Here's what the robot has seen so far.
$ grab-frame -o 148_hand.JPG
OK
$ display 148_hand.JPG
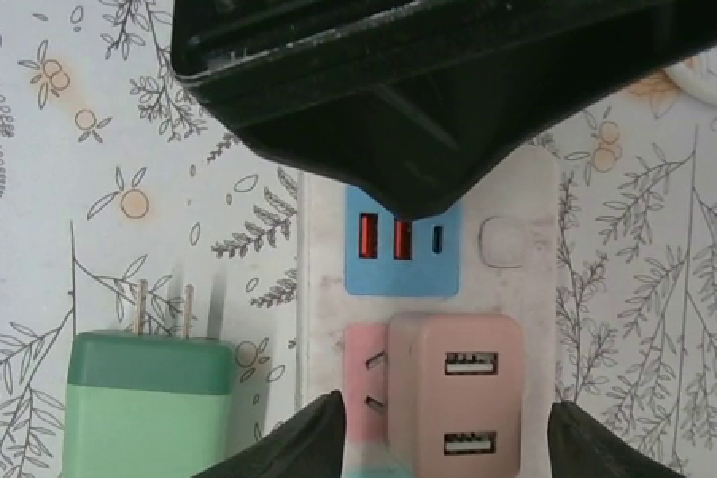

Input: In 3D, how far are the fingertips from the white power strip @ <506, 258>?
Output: Measured from the fingertips, the white power strip @ <506, 258> is 6.0 cm away.
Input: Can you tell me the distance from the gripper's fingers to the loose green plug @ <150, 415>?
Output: Distance from the claw tips to the loose green plug @ <150, 415> is estimated at 8.2 cm.
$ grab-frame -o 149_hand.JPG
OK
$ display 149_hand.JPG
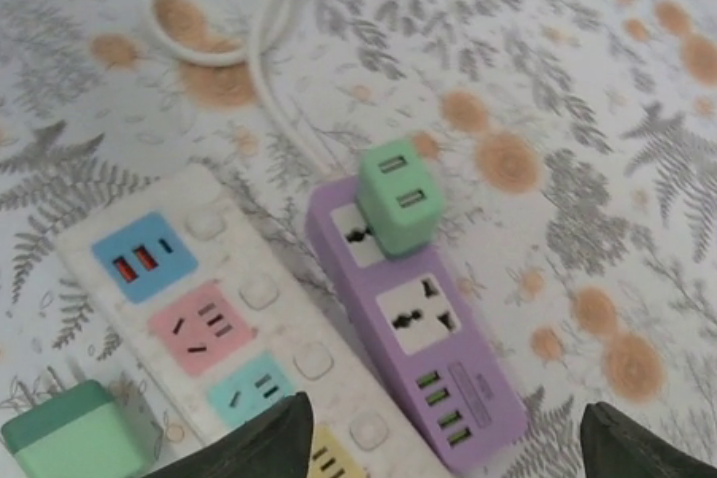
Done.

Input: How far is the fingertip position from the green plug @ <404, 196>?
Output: The gap from the gripper tips to the green plug @ <404, 196> is around 15.2 cm.
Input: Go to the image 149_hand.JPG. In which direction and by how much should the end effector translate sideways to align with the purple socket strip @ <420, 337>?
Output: For the fingers to line up with the purple socket strip @ <420, 337>, the hand should shift 1.5 cm to the left.
